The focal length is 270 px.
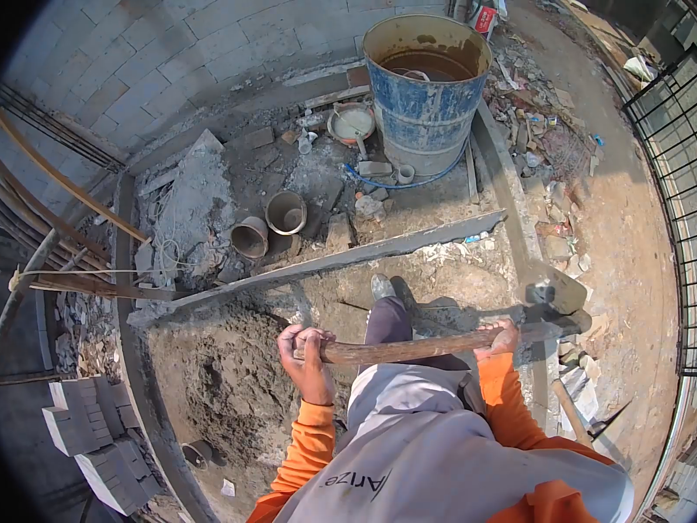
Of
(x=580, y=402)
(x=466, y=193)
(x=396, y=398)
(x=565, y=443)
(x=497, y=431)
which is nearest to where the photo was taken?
(x=565, y=443)

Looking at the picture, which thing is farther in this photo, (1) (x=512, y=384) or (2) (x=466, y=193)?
(2) (x=466, y=193)

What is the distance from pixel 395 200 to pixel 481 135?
74.6 cm

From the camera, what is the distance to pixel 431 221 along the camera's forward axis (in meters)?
1.647

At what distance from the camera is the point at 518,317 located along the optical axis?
1.329 meters

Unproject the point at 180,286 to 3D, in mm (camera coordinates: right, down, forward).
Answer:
(-1355, 201, 1840)

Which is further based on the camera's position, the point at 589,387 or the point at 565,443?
the point at 589,387

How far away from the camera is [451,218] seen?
163.3 centimetres

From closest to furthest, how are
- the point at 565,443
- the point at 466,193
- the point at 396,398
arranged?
the point at 565,443
the point at 396,398
the point at 466,193

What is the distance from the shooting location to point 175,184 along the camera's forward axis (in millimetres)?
1913

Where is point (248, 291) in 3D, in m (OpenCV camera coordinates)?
(-0.636, 0.191, 1.620)

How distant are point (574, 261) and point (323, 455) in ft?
6.661

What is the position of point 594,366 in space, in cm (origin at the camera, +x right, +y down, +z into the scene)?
(175.0, 78.1, 119.9)

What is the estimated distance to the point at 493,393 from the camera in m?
0.389

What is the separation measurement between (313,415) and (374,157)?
1.751 metres

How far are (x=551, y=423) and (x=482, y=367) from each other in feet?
4.664

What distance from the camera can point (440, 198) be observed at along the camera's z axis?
65.03 inches

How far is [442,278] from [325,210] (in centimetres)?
83.2

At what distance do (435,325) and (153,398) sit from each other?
2457 millimetres

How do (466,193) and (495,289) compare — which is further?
(466,193)

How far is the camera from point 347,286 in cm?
154.1

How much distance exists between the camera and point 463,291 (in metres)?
1.371

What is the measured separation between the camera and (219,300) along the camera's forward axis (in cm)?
173.5
